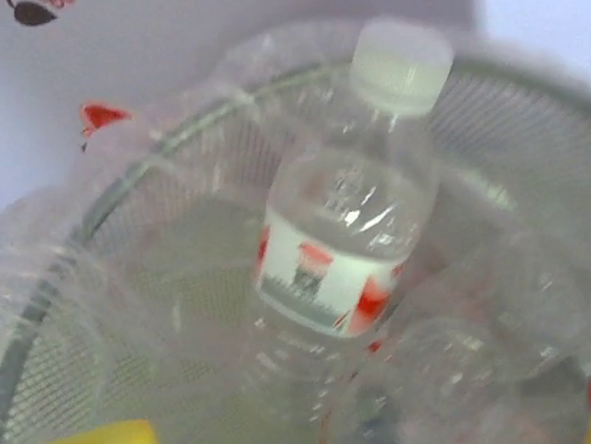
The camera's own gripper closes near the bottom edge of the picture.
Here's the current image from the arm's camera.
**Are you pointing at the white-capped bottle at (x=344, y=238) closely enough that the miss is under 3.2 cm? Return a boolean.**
true

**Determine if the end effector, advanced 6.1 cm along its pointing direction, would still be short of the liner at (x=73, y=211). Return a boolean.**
true

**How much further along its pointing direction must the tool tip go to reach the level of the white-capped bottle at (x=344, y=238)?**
roughly 11.7 cm

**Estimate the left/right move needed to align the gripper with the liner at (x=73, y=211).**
left: 11.8 cm

